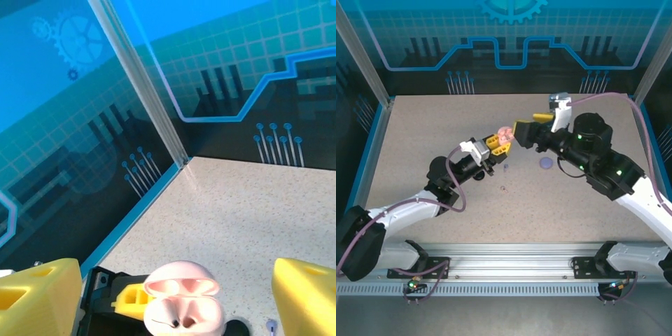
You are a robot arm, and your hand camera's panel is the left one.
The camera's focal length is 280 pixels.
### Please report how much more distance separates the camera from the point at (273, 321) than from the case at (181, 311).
approximately 28.8 centimetres

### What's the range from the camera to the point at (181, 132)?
approximately 93.9 centimetres

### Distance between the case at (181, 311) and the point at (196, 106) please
approximately 70.2 centimetres

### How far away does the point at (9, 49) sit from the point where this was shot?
approximately 63.2 centimetres

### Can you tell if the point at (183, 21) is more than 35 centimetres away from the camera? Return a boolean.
true

